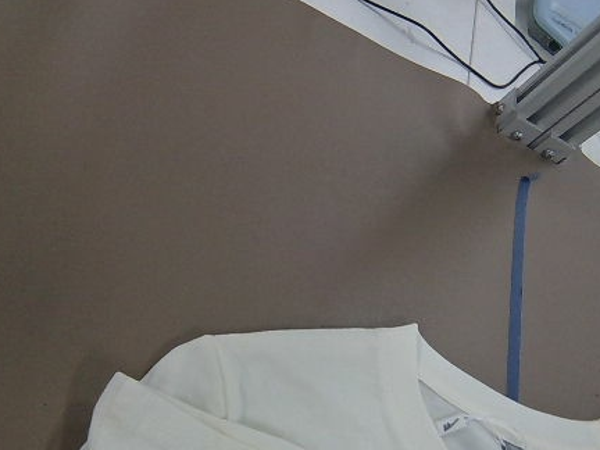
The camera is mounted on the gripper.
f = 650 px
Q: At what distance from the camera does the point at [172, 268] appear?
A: ~34.8 centimeters
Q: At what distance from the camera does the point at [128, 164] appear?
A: ~36.6 centimeters
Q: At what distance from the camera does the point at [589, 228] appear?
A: ~51.6 centimeters
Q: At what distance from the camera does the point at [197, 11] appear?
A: ~44.1 centimeters
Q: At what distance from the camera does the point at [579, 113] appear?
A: ~48.2 centimeters
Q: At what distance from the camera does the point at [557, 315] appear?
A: ~45.6 centimeters
